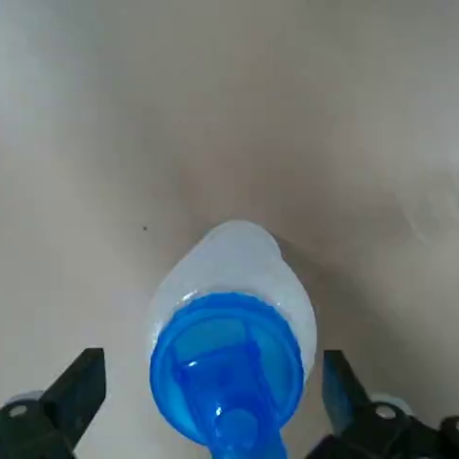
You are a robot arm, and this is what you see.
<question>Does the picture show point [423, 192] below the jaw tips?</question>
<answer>No.</answer>
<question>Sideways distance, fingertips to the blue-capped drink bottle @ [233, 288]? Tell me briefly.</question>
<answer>0.7 cm to the right, more or less.</answer>
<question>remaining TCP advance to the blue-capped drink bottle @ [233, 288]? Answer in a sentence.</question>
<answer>The blue-capped drink bottle @ [233, 288] is 0.7 cm ahead.</answer>
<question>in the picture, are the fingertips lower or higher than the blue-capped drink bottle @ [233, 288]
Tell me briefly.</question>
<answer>In the picture, the fingertips appear lower than the blue-capped drink bottle @ [233, 288].</answer>
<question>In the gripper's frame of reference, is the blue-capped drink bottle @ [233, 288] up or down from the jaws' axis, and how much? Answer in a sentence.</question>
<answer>Jog 2.7 cm up.</answer>
